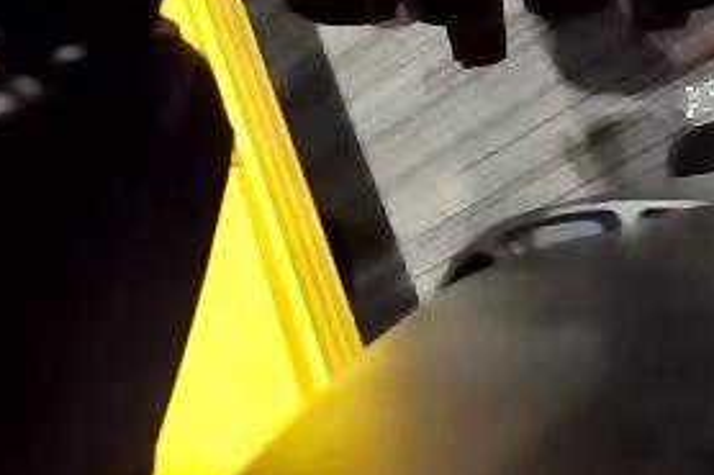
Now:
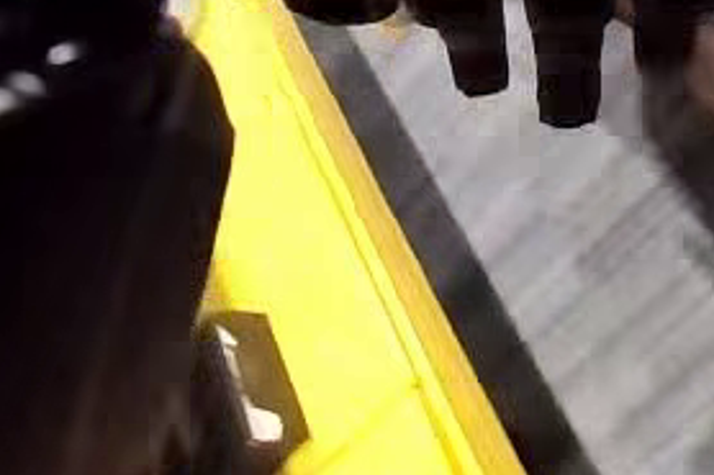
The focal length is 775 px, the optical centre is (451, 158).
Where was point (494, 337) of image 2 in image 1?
[328, 135]
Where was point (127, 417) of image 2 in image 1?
on the gripper
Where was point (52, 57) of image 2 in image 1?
on the gripper
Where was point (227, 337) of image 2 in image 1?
hidden
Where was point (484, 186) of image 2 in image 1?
out of view
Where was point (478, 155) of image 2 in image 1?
out of view
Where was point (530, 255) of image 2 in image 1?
[383, 58]
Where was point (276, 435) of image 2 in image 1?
hidden
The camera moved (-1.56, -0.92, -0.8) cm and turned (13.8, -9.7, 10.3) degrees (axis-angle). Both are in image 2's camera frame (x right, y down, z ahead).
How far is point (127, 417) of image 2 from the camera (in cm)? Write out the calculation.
Match in image 1: it moves with the camera, so can't triangulate
Depth by eye ≈ 6.8 cm
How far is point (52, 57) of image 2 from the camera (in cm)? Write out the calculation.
Match in image 1: it moves with the camera, so can't triangulate
Depth by eye ≈ 5.3 cm
